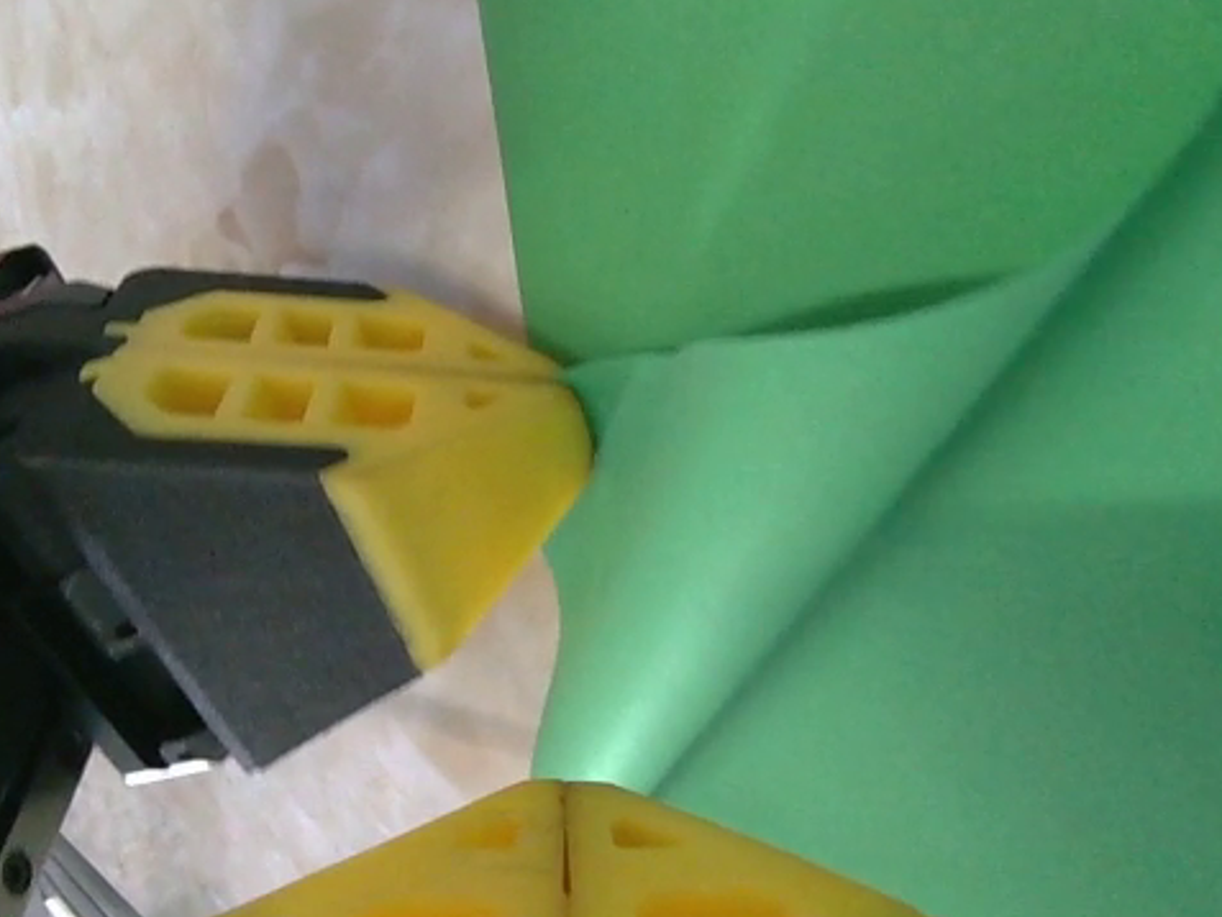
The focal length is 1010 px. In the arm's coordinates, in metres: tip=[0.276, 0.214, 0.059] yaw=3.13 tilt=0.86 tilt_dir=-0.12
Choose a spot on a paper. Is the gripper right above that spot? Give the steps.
Paper: at (938, 162)
Going straight down, the gripper lands at: (859, 646)
Offset right in the picture ≈ 0.002 m
Offset up in the picture ≈ 0.057 m
Picture right, in the arm's axes = (cos(yaw), sin(yaw)) = (cos(3.13), sin(3.13)) = (-1.000, 0.012)
Picture up, in the arm's axes = (-sin(yaw), cos(yaw)) = (-0.012, -1.000)
Move = offset right × picture right + offset up × picture up = 0.002 × (-1.000, 0.012) + 0.057 × (-0.012, -1.000) = (-0.003, -0.057) m
Target = tip + move = (0.276, 0.214) + (-0.003, -0.057) = (0.273, 0.157) m
Length of the move = √((-0.003)² + (-0.057)²) = 0.057 m
Lined up (within 0.02 m)? 0.057 ≥ 0.02, so no
